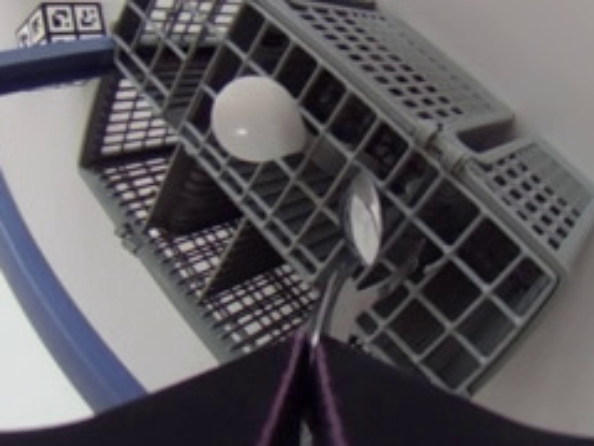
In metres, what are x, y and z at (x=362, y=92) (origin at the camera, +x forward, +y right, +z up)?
(0.182, 0.022, 0.043)

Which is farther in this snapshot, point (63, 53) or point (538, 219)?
point (63, 53)

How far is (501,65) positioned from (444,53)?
0.03 metres

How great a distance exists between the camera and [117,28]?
0.817 ft

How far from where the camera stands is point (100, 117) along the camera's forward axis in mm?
285

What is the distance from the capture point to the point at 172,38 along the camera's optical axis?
0.24 m

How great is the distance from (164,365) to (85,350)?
0.39 m

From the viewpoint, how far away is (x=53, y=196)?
0.58m

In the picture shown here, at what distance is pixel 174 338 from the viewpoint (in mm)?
489

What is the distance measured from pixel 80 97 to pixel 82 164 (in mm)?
236

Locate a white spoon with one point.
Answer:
(258,115)

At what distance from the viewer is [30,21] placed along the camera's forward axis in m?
0.42

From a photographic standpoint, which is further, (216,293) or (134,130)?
(134,130)

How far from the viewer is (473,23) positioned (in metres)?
0.26

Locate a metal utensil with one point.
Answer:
(357, 226)

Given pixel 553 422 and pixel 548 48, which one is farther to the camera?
pixel 553 422

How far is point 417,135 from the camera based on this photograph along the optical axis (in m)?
0.17

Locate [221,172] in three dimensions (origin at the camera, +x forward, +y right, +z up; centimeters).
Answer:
(23.1, -3.1, 2.1)

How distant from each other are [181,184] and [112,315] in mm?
326
